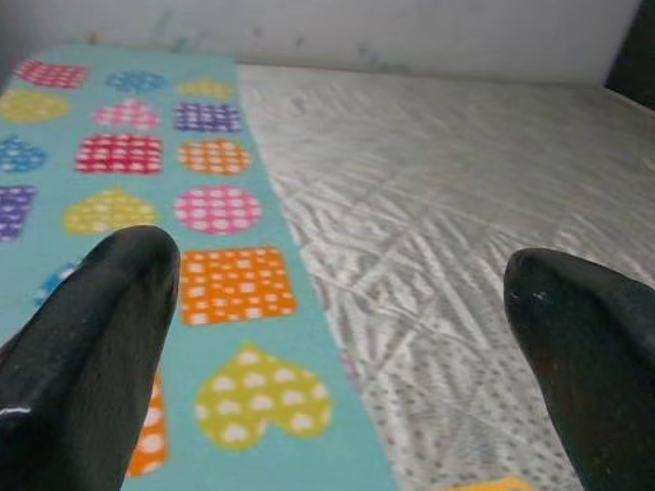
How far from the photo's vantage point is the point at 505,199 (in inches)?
36.42

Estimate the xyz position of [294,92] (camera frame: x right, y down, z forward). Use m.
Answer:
(-0.078, -0.367, 1.225)

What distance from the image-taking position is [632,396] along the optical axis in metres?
0.07

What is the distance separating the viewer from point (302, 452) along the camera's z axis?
1.497 ft

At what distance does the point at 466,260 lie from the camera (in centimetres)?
74.7

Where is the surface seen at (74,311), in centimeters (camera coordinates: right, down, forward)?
(-3.4, 0.9, 6.8)

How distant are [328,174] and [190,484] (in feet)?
1.93

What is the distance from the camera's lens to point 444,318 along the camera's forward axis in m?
0.64

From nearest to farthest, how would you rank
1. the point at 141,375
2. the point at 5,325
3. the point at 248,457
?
1. the point at 141,375
2. the point at 248,457
3. the point at 5,325

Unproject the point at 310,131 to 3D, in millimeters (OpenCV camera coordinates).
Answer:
(-32, -232, 1046)

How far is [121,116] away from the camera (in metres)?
0.95

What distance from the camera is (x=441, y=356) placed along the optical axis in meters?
0.58

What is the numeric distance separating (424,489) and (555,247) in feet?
1.63

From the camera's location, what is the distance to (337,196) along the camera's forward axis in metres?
0.84

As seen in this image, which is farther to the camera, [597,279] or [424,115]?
[424,115]

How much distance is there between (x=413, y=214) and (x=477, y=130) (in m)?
0.48

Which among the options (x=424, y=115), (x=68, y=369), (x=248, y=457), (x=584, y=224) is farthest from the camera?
(x=424, y=115)

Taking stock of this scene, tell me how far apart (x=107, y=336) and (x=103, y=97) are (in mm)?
1068

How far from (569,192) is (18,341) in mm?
1058

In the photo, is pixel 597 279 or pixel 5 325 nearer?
pixel 597 279

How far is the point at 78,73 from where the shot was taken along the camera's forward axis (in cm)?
107.2

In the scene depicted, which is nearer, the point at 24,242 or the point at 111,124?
the point at 24,242

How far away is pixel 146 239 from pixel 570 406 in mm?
75
